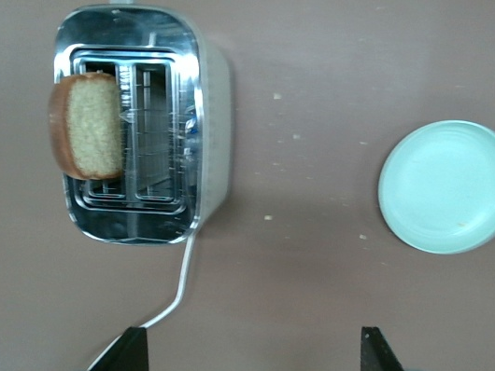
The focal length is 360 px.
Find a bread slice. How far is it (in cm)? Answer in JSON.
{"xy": [85, 133], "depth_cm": 34.4}
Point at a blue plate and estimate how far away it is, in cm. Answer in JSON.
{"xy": [450, 177], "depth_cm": 53.8}
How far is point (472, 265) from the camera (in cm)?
57.0
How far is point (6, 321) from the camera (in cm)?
62.9
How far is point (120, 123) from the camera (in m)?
0.37
